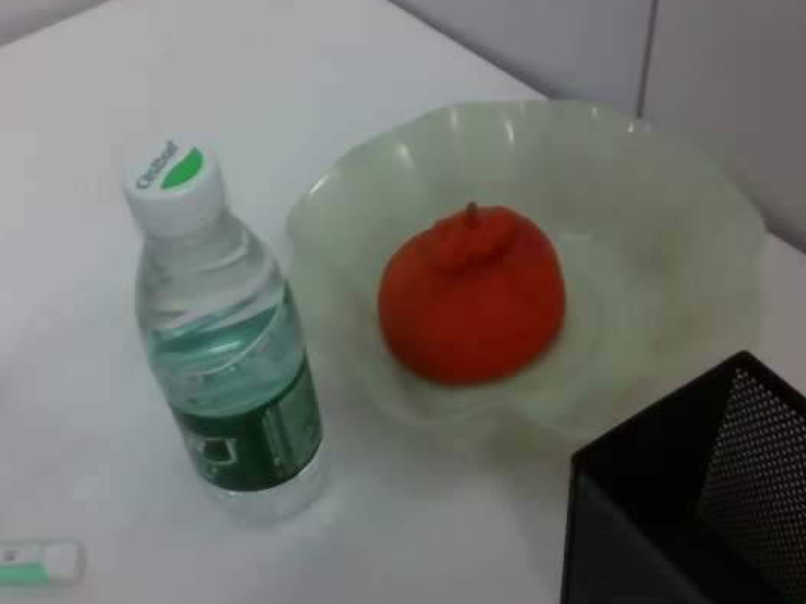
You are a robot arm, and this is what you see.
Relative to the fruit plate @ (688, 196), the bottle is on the left in the image.
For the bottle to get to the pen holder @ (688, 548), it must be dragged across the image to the right.
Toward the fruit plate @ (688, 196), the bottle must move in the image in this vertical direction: up.
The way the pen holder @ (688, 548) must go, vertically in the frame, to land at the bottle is up.
